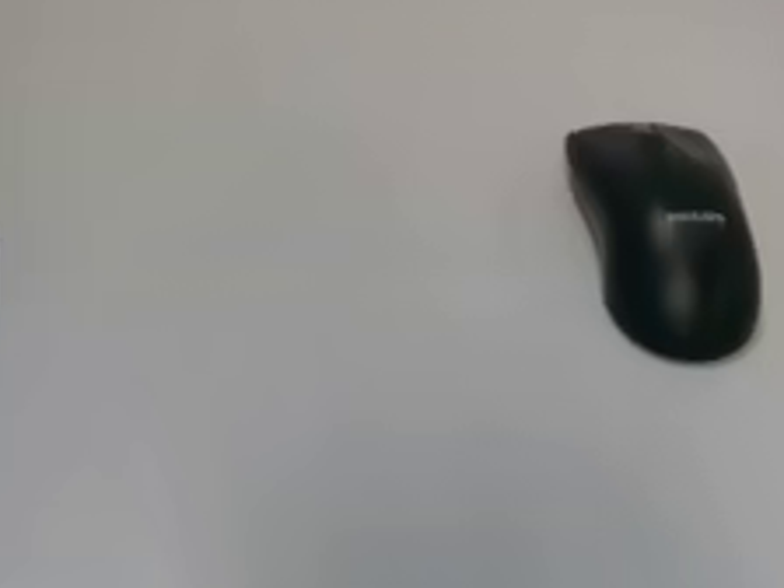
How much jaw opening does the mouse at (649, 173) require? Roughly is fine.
5 cm

